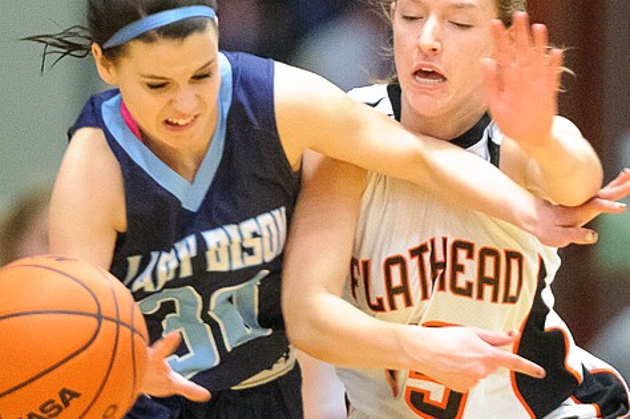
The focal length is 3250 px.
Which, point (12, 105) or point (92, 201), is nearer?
point (92, 201)

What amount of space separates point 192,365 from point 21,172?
9372 millimetres

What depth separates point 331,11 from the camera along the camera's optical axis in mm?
19279

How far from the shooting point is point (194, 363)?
24.3 ft

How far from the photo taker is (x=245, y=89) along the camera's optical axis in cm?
728

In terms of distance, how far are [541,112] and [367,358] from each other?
27.0 inches

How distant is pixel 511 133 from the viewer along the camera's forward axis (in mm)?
6750

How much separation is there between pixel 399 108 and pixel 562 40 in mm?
12599

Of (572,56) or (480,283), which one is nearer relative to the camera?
(480,283)

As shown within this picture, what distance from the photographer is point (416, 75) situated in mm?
7132

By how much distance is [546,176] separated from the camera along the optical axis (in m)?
6.91

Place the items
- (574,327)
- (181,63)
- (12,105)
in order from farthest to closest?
(574,327), (12,105), (181,63)

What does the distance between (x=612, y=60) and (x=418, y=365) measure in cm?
1322

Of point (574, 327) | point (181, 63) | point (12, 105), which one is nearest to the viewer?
point (181, 63)

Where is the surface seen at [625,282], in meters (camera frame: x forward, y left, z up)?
(18.88, -1.80, -0.42)

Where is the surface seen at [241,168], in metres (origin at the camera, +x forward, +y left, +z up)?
(7.27, 0.16, 0.09)

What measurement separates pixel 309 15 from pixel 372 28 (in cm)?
39

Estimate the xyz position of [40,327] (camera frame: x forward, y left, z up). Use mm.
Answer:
(6418, 541, -233)

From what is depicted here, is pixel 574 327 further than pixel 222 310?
Yes

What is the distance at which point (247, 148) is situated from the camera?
23.8ft

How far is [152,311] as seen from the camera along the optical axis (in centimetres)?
735

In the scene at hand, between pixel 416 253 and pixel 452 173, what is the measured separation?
0.34 meters

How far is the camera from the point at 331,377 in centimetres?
1377
